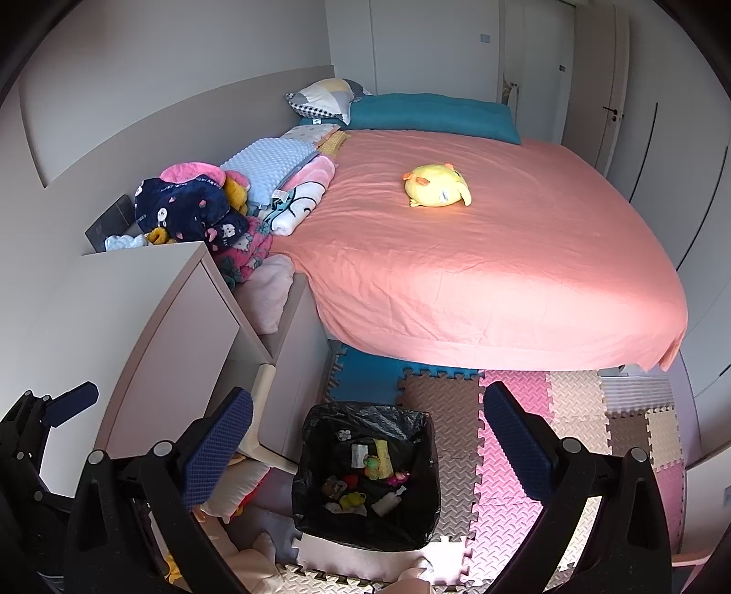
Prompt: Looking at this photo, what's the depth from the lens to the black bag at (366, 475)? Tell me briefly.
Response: Approximately 29.6 inches.

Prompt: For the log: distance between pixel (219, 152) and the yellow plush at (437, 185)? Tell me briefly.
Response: Around 33.8 inches.

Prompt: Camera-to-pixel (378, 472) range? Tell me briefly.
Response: Roughly 29.5 inches from the viewpoint.

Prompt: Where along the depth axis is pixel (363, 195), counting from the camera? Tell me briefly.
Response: Pixel (363, 195) sits about 35.9 inches away.

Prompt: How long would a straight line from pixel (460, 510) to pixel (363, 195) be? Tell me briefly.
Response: Around 42.2 inches.

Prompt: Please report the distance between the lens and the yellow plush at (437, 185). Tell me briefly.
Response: That's 30.8 inches.

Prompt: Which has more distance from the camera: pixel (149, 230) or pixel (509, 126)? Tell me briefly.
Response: Looks like pixel (509, 126).

